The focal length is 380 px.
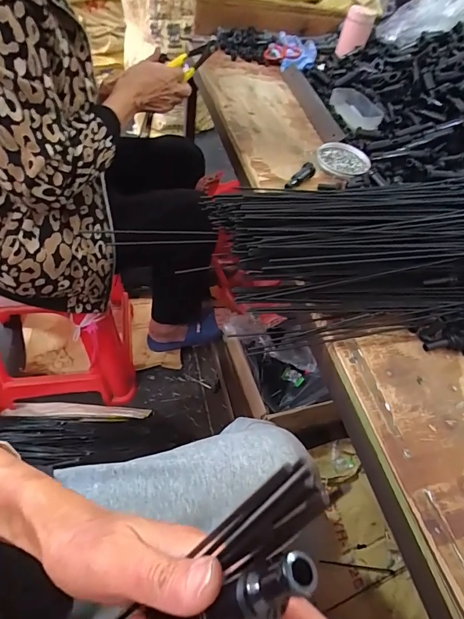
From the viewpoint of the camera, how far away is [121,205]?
745 mm

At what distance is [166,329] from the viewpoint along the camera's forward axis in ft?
3.356

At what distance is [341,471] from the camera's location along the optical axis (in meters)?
1.021

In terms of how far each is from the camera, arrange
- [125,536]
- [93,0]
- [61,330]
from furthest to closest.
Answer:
[93,0] > [61,330] > [125,536]

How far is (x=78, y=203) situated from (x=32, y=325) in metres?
0.689

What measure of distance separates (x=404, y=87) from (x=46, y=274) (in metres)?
0.754

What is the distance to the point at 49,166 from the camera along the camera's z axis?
0.523 meters

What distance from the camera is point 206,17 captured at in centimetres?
92.6

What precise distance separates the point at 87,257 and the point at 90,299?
107 mm

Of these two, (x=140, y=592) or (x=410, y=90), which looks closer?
(x=140, y=592)

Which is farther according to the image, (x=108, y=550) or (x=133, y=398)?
(x=133, y=398)

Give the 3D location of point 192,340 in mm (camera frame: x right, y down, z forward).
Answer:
(-112, 86, 1077)

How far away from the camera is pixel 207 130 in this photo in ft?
6.693

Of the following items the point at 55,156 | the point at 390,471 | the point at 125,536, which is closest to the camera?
the point at 125,536

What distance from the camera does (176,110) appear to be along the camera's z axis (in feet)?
6.095

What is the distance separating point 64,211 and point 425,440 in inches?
24.34

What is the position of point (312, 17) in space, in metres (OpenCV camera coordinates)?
(0.201, -0.726, 0.965)

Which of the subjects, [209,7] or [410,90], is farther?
[209,7]

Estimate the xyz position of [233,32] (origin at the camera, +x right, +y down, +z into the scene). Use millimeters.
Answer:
(3, -675, 947)

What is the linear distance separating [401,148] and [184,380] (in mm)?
840

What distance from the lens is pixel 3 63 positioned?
1.464ft

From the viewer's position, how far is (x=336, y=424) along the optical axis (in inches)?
42.49

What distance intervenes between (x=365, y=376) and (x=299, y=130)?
1.728 feet
